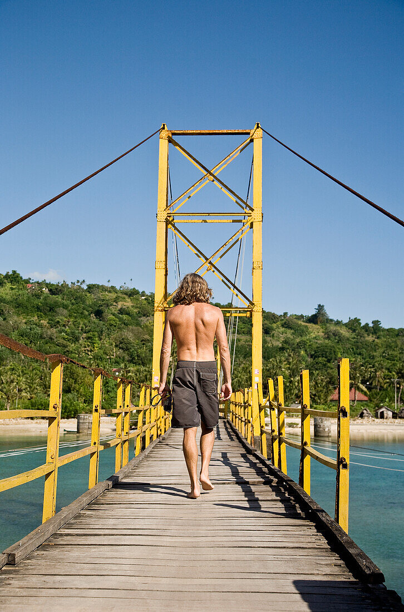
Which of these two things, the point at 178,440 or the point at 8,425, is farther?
the point at 8,425

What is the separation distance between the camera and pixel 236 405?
1312cm

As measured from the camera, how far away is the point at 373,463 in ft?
112

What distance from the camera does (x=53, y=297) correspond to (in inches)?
2982

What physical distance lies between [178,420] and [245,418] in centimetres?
664

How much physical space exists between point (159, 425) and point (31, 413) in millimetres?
7393

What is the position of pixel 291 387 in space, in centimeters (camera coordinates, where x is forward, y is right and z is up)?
(6219, 1062, -969)

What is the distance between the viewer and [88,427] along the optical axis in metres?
39.6

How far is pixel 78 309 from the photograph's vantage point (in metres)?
76.9

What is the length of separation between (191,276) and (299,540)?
187 centimetres

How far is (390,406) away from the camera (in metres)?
68.5

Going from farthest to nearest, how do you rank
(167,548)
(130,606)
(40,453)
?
(40,453)
(167,548)
(130,606)

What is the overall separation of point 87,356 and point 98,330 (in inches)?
400

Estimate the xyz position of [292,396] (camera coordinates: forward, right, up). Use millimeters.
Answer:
(60094, 10388, -10388)

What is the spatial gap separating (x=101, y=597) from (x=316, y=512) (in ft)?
4.98

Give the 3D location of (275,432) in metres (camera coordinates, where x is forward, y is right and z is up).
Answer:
(5.78, 0.81, -1.39)

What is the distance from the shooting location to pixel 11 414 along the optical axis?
7.09 feet

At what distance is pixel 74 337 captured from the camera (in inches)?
2552

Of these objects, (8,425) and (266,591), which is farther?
(8,425)

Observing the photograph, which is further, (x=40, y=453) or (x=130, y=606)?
(x=40, y=453)

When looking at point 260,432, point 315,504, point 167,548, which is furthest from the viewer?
point 260,432

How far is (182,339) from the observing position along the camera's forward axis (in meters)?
3.59

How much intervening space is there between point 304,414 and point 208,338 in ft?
3.05
